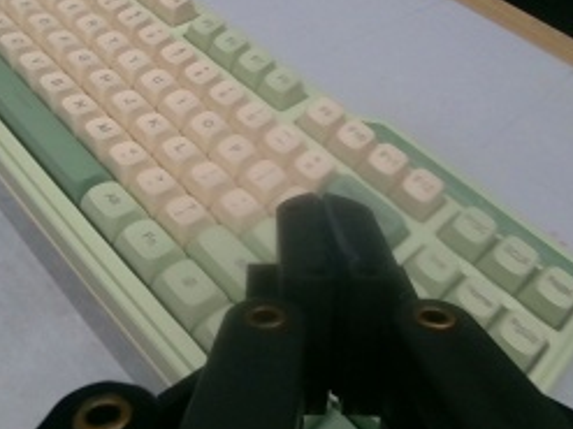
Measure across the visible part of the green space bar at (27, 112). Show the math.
Real size ≈ 1.8 cm
Endpoints: (10, 129), (40, 101)
Apparent size = √((40 − 10)² + (129 − 101)²) = 41 px
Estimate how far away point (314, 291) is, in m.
0.081
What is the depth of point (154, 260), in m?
0.178
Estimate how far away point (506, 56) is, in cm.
37.6
